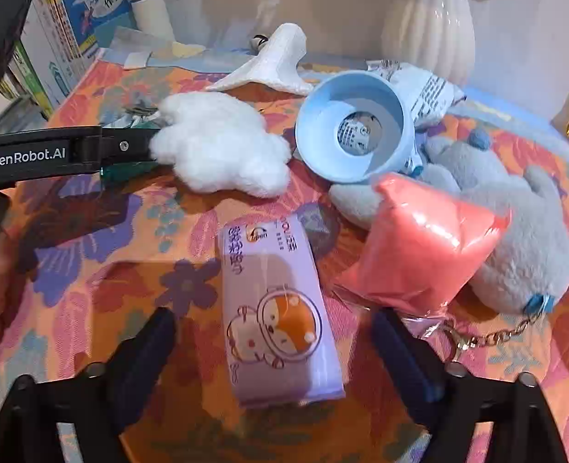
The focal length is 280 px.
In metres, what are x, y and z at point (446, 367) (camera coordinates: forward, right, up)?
(0.069, 0.050, -0.041)

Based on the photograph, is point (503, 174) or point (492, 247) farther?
point (503, 174)

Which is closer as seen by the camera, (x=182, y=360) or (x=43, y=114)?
(x=182, y=360)

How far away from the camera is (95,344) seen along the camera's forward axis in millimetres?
113

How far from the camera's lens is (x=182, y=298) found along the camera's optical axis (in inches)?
5.06

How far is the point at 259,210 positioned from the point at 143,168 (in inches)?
3.36

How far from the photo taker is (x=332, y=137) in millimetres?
164

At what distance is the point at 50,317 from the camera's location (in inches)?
4.69

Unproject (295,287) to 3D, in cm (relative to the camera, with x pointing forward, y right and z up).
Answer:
(10.7, 0.4, -2.2)

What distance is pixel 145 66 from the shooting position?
0.277 metres

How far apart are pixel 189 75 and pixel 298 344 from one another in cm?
29.3

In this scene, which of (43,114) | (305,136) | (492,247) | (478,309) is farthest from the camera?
(43,114)

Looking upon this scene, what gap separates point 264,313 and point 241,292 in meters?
0.013

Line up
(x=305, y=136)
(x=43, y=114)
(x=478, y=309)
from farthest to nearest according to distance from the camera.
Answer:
(x=43, y=114) → (x=305, y=136) → (x=478, y=309)

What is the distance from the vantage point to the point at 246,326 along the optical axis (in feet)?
0.327

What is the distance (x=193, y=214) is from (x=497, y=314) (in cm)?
17.9

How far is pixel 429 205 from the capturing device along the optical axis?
0.248 ft

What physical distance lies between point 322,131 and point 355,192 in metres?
0.053

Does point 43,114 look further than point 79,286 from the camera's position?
Yes

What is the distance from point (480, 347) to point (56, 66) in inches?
20.35

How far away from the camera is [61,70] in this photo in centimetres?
25.5

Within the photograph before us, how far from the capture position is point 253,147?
140 millimetres

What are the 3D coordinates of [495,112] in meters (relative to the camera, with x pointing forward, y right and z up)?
(0.227, 0.234, 0.131)
